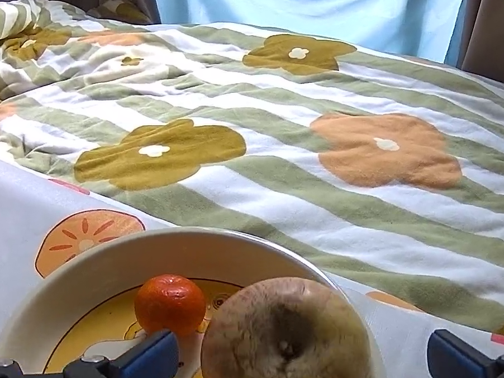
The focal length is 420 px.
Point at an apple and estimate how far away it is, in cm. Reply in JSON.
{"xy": [286, 352], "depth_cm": 15.6}
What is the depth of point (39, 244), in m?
0.271
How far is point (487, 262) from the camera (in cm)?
52.2
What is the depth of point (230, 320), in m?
0.161
